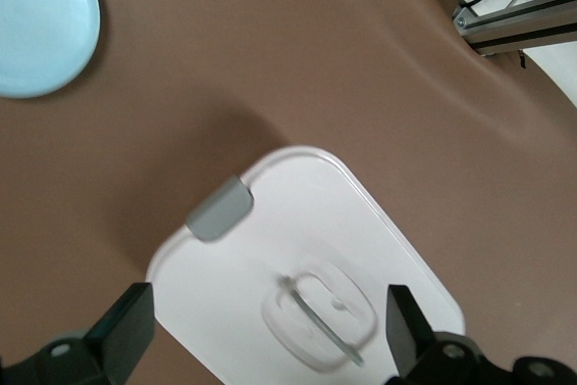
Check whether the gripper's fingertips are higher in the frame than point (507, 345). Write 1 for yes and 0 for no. 1.
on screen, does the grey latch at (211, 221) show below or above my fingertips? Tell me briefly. In the image, the grey latch at (211, 221) is above the fingertips.
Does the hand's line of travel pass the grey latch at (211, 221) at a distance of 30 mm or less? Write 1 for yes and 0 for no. 0
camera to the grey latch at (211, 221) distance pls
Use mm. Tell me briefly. Around 367 mm.
